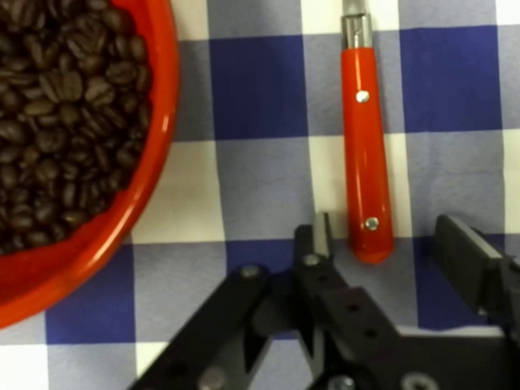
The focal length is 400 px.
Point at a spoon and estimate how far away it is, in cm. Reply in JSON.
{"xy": [364, 146], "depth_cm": 15.6}
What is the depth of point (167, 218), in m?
0.172
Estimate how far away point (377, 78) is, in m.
0.166
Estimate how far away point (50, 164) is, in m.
0.153
